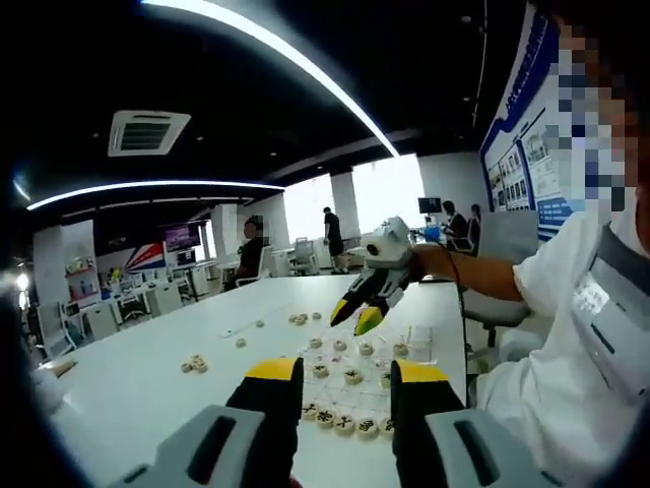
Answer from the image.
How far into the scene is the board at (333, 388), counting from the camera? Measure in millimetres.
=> 292 millimetres
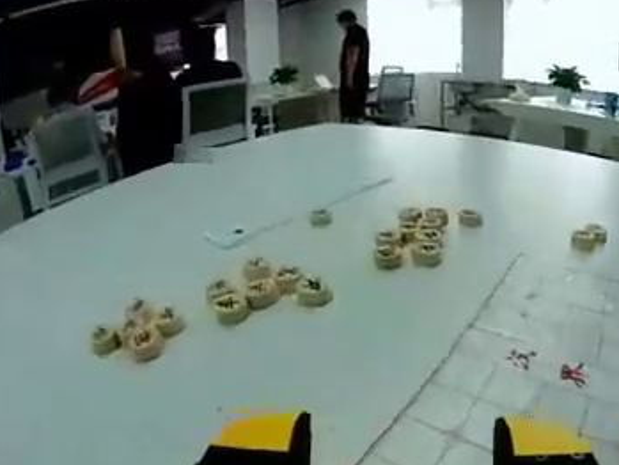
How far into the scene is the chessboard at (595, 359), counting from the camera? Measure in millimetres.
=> 180 millimetres
